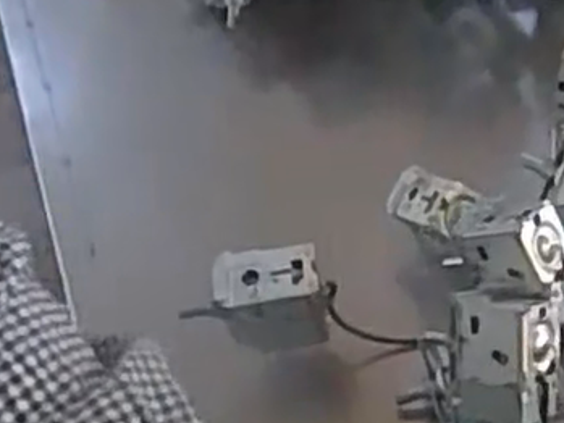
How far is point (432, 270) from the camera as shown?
48.6 cm

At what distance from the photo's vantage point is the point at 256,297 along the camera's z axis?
0.401 metres

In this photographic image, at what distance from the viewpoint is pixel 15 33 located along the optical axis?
1.983 ft

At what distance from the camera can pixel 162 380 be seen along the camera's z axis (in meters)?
0.332

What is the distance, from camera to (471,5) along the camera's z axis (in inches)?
23.33

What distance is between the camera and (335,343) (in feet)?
1.542

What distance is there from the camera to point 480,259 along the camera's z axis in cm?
39.3

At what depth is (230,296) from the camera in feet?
1.312

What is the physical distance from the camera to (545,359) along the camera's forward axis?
368 millimetres

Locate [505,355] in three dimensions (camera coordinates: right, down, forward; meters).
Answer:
(0.080, 0.052, 0.369)
